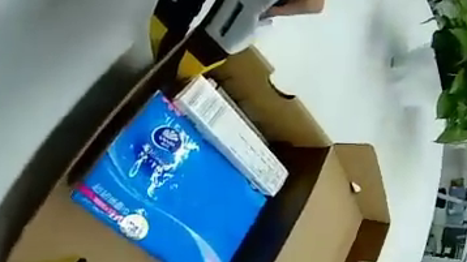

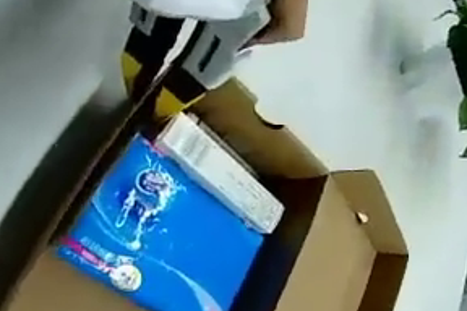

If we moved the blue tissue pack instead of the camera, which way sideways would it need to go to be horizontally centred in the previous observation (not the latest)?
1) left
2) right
2
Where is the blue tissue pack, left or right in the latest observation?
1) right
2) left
2
